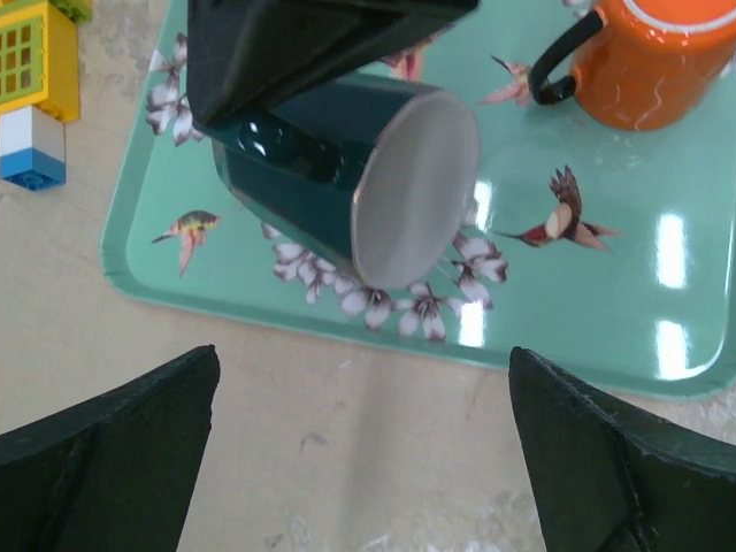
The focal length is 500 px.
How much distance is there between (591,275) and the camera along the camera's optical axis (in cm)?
30.9

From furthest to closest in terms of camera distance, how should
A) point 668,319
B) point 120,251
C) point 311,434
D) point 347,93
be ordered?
point 120,251, point 311,434, point 668,319, point 347,93

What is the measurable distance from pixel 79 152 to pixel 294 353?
10.43 inches

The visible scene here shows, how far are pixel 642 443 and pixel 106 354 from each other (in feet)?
1.294

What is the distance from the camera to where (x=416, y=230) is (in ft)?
0.711

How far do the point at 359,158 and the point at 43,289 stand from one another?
360mm

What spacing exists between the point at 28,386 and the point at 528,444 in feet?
1.348

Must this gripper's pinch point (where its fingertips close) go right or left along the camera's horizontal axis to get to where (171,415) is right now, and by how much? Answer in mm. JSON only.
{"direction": "left", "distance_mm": 45}

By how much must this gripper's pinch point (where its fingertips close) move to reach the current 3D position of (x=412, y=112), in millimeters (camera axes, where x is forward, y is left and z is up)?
(26, -17, 83)

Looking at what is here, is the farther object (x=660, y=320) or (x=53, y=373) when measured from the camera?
(x=53, y=373)

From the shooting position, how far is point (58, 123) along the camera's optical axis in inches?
17.08

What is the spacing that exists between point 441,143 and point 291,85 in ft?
0.252

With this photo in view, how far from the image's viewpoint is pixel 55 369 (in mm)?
393

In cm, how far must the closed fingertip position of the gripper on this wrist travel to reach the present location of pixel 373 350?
19.0

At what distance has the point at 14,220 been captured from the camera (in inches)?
17.03

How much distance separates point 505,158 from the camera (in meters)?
0.336

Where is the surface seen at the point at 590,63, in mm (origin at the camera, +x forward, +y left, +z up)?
(291, -134, 128)

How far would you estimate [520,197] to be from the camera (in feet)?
1.078

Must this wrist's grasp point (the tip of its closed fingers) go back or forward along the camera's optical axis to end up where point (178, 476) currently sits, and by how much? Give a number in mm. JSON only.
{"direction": "back", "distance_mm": 27}

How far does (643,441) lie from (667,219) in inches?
10.89

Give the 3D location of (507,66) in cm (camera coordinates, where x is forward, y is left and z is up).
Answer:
(34.9, -10.0, 15.0)

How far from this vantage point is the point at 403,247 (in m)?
0.214

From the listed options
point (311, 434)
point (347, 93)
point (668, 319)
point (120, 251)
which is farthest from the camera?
point (120, 251)

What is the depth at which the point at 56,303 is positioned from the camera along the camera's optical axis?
40.6 centimetres

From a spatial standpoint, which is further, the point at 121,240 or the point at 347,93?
the point at 121,240

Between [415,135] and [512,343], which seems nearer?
[415,135]

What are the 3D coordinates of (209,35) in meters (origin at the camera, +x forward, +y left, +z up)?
(0.135, 0.043, 0.065)
